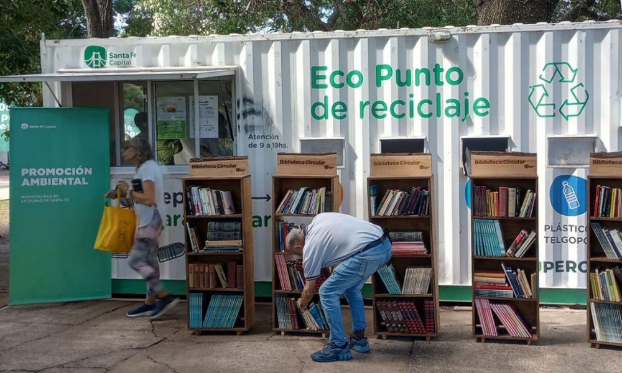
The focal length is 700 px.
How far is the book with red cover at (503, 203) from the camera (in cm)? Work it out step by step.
Endpoints: (503, 186), (503, 216)
Real size ≈ 28.3 cm
Apparent size = 216 - 186 = 30 px
Distance = focal length × real size / apparent size = 700 × 28.3 / 30 = 660.3 cm
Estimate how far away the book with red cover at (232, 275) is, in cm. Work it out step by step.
Endpoints: (232, 261), (232, 288)
Real size ≈ 27.3 cm
Apparent size = 288 - 261 = 27 px
Distance = focal length × real size / apparent size = 700 × 27.3 / 27 = 707.8 cm
